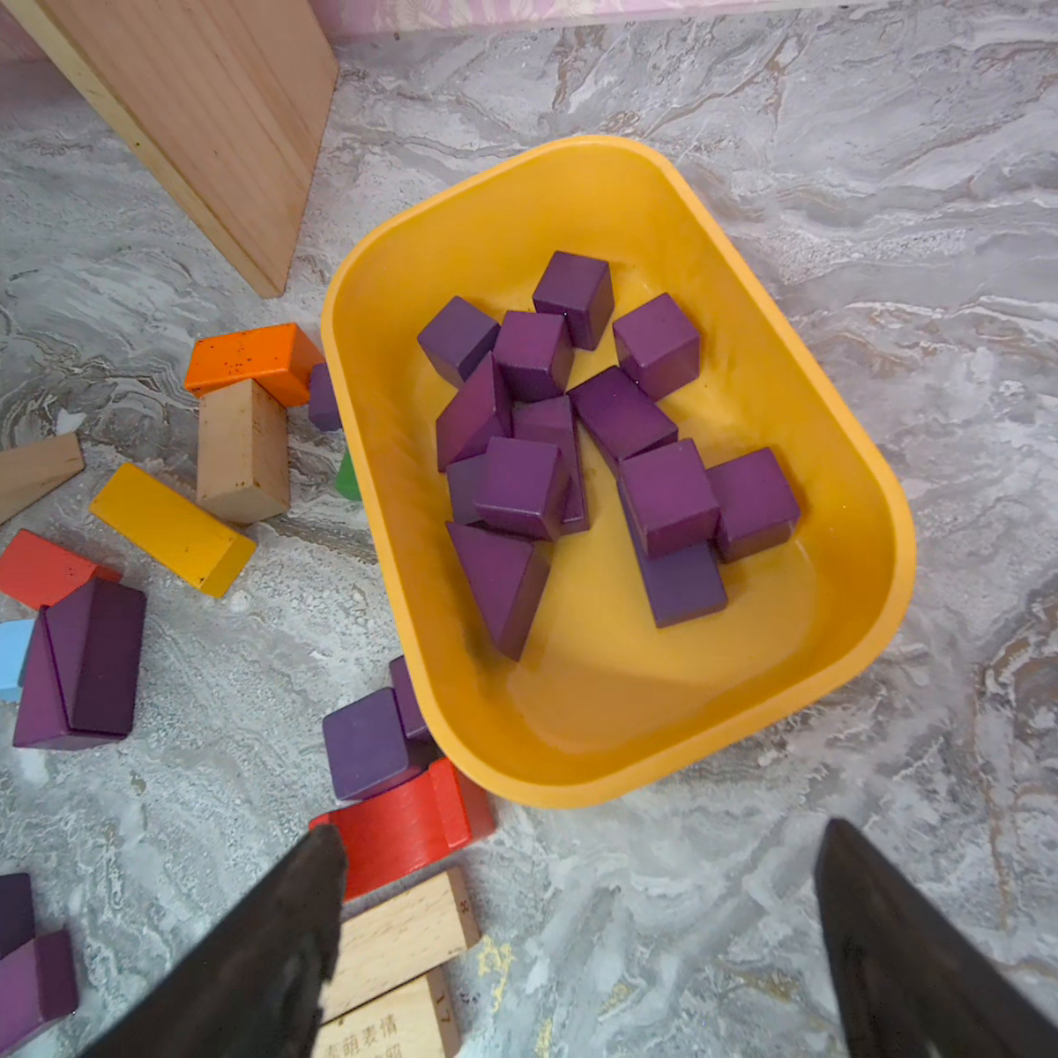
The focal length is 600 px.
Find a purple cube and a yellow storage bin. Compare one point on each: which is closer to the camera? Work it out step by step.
Purple cube: at (460, 336), depth ≈ 28.1 cm
Yellow storage bin: at (619, 699), depth ≈ 23.6 cm
Compare the depths: 23.6 < 28.1
Closer to the camera: yellow storage bin
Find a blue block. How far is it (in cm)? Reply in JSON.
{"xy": [2, 641], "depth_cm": 26.8}
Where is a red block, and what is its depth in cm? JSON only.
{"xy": [413, 824], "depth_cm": 22.3}
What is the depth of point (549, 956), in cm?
21.2
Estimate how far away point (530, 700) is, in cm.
24.1
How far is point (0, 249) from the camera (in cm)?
42.9
